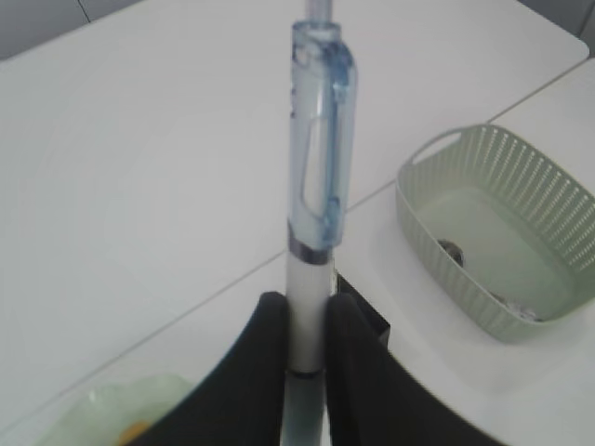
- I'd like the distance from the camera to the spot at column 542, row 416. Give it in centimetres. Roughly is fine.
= 43
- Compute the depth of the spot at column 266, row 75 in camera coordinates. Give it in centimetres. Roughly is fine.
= 72
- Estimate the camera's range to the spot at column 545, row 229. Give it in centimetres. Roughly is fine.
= 51
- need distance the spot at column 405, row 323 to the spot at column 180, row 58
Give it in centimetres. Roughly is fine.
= 55
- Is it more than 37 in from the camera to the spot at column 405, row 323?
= No.
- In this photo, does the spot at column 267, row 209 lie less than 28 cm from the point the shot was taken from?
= No.
